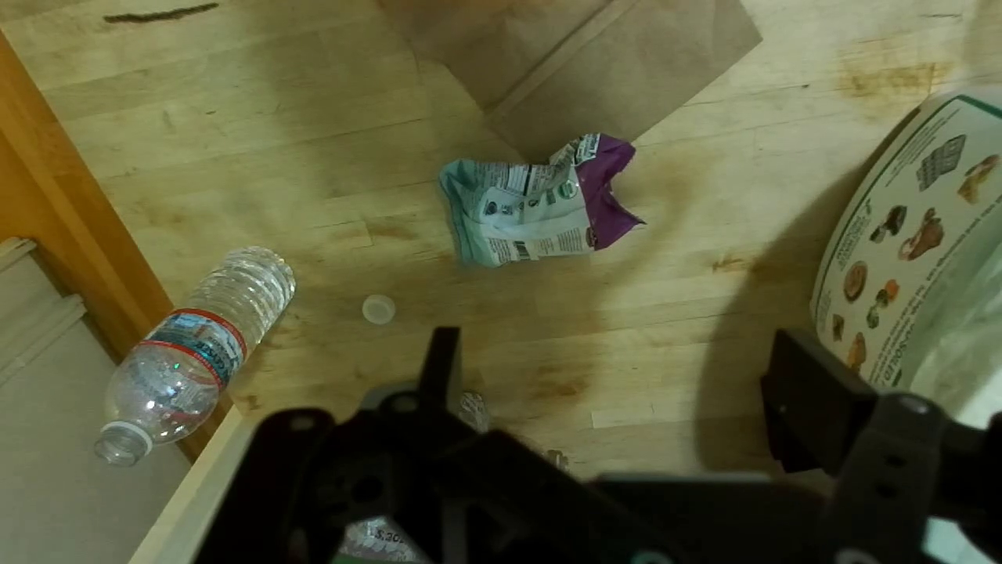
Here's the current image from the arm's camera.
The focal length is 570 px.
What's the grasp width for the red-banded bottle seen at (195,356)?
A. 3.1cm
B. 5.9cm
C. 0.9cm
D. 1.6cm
B
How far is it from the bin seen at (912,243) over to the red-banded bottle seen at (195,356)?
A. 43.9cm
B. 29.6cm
A
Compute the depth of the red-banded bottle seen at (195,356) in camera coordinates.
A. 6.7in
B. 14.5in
B
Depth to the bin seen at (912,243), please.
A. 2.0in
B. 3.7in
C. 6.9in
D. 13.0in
D
